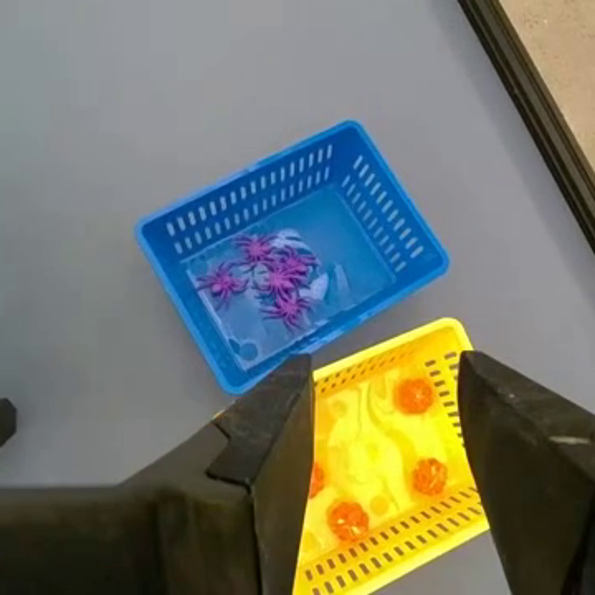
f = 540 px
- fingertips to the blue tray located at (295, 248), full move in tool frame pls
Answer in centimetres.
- 3.5cm to the left, 4.3cm down and 25.6cm forward
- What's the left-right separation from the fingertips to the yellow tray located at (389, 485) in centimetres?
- 2.6cm to the right
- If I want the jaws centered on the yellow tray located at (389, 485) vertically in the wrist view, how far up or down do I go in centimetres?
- 17.3cm down
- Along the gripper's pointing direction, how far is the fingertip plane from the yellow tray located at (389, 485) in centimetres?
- 17.5cm
